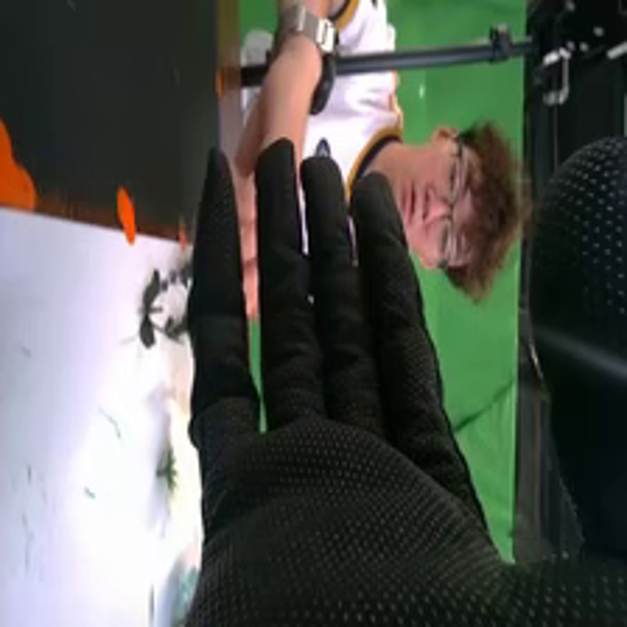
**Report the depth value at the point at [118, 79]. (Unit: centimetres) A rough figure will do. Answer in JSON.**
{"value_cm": 22}

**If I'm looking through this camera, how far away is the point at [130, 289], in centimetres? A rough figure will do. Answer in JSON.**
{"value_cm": 22}

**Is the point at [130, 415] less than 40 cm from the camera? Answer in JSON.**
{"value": true}

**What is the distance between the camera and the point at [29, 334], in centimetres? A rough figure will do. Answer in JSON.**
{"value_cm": 15}

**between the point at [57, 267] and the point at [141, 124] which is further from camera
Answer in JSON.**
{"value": "point at [141, 124]"}

